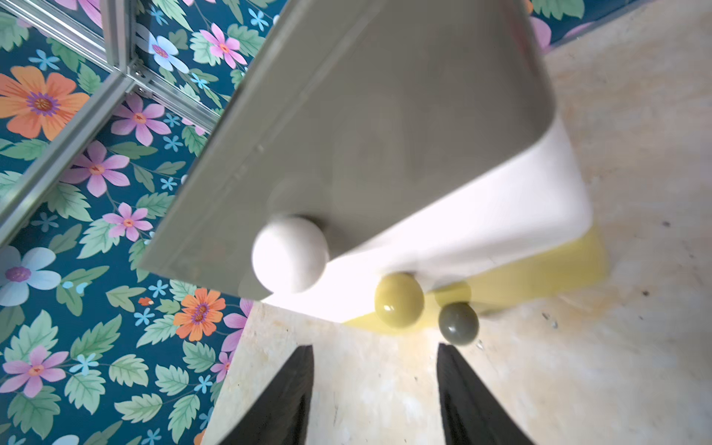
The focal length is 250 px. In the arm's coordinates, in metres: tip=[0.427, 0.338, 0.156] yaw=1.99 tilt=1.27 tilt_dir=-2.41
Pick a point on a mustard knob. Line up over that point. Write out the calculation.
Mustard knob: pixel (398, 300)
Where the gripper would land: (509, 394)
Error right in the image ~ -0.004 m
Error up in the image ~ 0.029 m
Image right, in the arm's axes = (cos(yaw), sin(yaw)) = (cos(1.99), sin(1.99)) = (-0.407, 0.913)
Image up, in the arm's axes = (-sin(yaw), cos(yaw)) = (-0.913, -0.407)
Move = error right * image right + error up * image up = -0.004 * (-0.407, 0.913) + 0.029 * (-0.913, -0.407) = (-0.025, -0.015) m
New position = tip + move = (0.427, 0.338) + (-0.025, -0.015) = (0.402, 0.323) m
Distance to move = sqrt((-0.025)**2 + (-0.015)**2) = 0.029 m
Lined up to begin with (within 0.02 m)? 0.029 >= 0.02, so no
